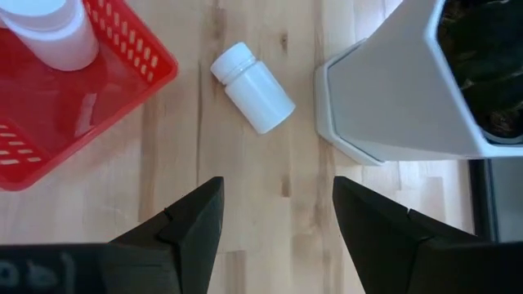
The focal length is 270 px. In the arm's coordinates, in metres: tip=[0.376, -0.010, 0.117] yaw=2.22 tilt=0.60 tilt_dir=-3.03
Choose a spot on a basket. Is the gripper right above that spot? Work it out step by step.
Basket: pixel (73, 106)
Going straight down, the gripper lands at: (223, 187)
Gap right in the picture ≈ -0.114 m
Gap up in the picture ≈ 0.059 m
Picture right, in the arm's axes = (cos(yaw), sin(yaw)) = (cos(2.22), sin(2.22)) = (-0.605, 0.797)
Picture up, in the arm's axes = (-sin(yaw), cos(yaw)) = (-0.797, -0.605)
Move = gap right × picture right + gap up × picture up = -0.114 × (-0.605, 0.797) + 0.059 × (-0.797, -0.605) = (0.022, -0.127) m
New position = tip + move = (0.376, -0.010) + (0.022, -0.127) = (0.398, -0.137) m
Distance to move = √(0.022² + (-0.127)²) = 0.129 m
Lined up (within 0.02 m)? 0.129 ≥ 0.02, so no
